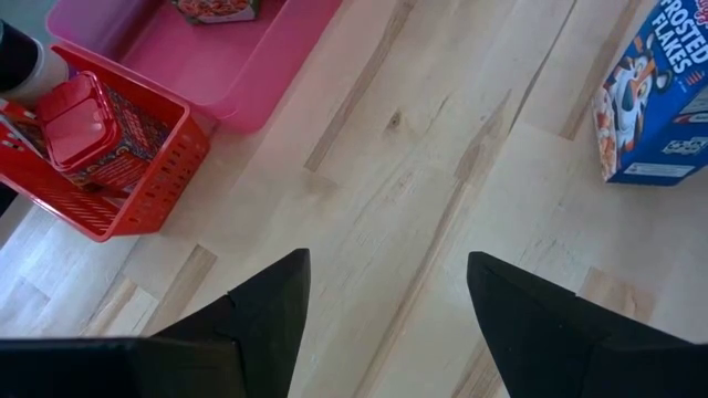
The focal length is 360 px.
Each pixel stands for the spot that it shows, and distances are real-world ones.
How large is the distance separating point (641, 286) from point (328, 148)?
0.24 m

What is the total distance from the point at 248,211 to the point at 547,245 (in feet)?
0.74

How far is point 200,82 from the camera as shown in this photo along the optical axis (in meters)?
0.33

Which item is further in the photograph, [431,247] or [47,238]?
[47,238]

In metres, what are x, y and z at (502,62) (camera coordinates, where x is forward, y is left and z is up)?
(0.290, -0.119, 0.114)

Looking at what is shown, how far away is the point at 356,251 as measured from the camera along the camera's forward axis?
0.27m

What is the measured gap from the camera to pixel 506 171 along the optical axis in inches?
10.50

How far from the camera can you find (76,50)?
28.0 cm

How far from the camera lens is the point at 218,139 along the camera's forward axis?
0.31 m

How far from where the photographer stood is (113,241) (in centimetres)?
30.1

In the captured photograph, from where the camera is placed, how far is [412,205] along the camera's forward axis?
0.27 meters

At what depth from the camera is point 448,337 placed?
9.61 inches

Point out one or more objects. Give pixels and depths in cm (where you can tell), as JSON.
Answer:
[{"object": "red bin", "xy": [175, 169], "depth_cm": 27.5}, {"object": "red-lidded box", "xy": [81, 119], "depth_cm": 23.3}, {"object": "pink bin", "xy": [239, 61]}]

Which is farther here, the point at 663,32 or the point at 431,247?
the point at 431,247

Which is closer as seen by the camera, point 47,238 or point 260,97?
point 260,97

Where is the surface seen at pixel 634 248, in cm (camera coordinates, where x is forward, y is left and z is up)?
(24.1, -18.8, -3.1)

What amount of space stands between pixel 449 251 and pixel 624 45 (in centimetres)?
21.5

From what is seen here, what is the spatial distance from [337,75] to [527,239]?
7.91 inches
